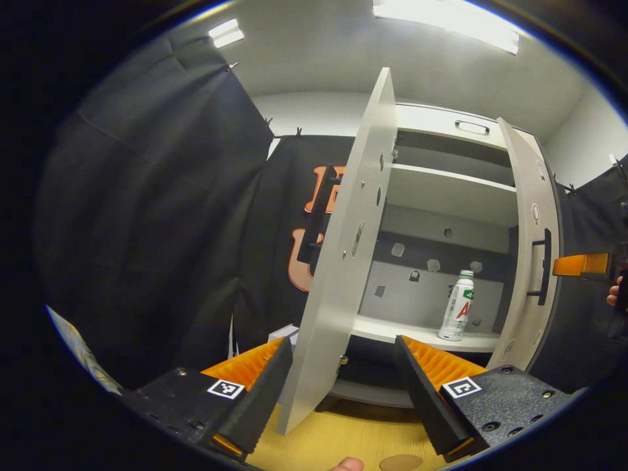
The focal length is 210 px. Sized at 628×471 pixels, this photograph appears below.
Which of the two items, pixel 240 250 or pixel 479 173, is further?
pixel 240 250

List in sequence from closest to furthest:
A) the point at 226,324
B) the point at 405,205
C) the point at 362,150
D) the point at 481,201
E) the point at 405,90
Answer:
the point at 362,150, the point at 481,201, the point at 405,205, the point at 226,324, the point at 405,90

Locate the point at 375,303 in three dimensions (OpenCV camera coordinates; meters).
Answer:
(0.198, 0.260, 0.641)

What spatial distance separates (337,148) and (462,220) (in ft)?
2.586

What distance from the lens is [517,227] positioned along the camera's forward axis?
17.93 inches

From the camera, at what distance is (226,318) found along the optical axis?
86.4 centimetres

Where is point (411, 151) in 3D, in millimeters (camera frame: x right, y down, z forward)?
(312, -320, 584)

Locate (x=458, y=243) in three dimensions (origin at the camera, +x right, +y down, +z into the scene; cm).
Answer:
(48.6, 3.0, 58.5)

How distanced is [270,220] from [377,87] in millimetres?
881

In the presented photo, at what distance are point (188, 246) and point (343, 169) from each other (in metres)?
0.821

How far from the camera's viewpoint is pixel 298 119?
1690 mm

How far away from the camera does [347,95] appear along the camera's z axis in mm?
1602

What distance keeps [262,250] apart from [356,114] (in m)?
1.483

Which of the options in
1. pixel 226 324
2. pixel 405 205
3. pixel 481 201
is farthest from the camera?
pixel 226 324

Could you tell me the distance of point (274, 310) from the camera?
98.5 centimetres

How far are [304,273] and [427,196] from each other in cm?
64.7

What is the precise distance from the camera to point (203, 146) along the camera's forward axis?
0.625 meters

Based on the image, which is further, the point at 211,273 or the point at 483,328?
the point at 211,273

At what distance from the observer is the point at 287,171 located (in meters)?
1.133

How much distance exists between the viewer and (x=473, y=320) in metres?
0.497

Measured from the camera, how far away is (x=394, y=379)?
448 millimetres

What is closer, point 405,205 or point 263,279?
point 405,205

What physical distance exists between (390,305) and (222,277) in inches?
28.23
